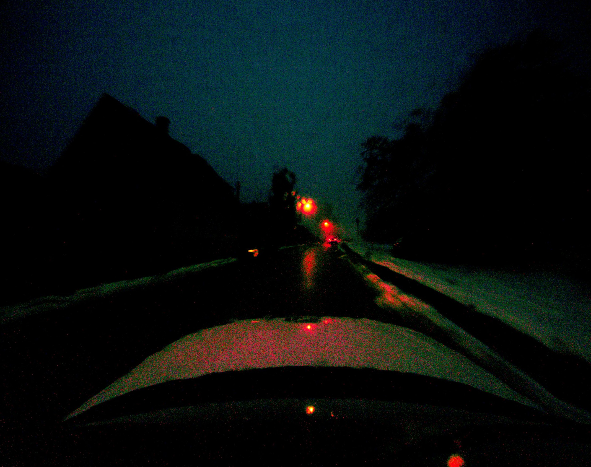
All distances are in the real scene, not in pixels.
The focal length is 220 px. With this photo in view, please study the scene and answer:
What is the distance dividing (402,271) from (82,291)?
925 centimetres

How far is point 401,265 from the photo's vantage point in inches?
335

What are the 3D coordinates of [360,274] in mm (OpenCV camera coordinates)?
(2095, 1459, 7653)

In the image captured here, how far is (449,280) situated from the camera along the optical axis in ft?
18.1

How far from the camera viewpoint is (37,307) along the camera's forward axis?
4598mm

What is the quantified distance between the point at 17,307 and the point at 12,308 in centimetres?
9

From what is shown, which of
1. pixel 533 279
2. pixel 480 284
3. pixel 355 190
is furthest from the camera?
pixel 355 190

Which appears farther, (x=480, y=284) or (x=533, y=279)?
(x=533, y=279)

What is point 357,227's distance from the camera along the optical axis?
17.0 m

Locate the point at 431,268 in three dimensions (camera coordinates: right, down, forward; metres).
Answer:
(4.54, 1.22, 7.59)

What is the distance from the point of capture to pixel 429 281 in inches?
231

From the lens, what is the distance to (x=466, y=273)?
674 centimetres

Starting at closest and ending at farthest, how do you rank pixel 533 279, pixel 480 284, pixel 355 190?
1. pixel 480 284
2. pixel 533 279
3. pixel 355 190

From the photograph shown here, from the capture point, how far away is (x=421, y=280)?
6257mm

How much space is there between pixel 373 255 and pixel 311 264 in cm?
398

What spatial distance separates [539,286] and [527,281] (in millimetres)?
694

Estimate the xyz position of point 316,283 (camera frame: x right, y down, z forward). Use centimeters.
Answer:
(52, 160, 701)

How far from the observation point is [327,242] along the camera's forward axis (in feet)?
154

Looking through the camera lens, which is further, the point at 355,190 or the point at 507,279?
the point at 355,190

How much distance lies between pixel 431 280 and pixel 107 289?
883cm

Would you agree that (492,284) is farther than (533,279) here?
No

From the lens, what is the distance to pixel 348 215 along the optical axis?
56.3ft

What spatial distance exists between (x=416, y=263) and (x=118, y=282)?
34.5 ft
